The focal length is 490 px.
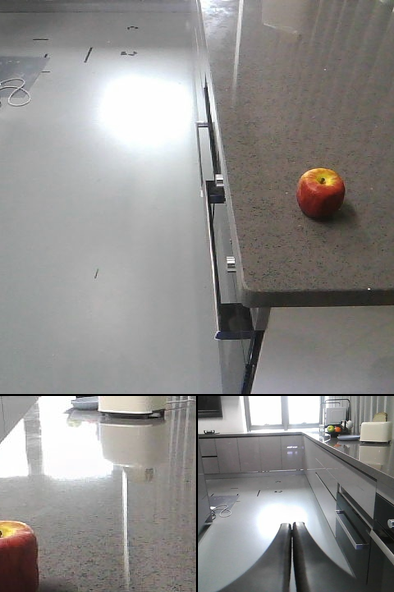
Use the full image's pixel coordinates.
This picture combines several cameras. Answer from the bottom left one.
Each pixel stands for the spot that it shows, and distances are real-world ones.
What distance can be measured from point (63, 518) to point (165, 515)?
137 mm

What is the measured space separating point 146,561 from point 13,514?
0.251 meters

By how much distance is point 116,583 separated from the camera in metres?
0.459

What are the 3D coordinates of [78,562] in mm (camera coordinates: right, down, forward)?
(-21, 72, 508)

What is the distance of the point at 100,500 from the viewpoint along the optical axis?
29.12 inches

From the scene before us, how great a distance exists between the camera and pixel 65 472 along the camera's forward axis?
36.78 inches

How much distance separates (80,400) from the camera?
212.5 cm

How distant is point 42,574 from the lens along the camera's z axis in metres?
0.481

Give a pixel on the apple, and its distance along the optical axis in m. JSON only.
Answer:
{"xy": [0, 564], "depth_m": 0.397}

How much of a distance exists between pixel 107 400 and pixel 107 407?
0.080ft

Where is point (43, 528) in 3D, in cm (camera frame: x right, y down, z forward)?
(-7.0, 4.4, 62.0)

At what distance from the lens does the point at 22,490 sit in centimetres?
81.0

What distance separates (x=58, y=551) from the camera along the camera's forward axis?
21.41 inches

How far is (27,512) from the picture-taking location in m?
0.688
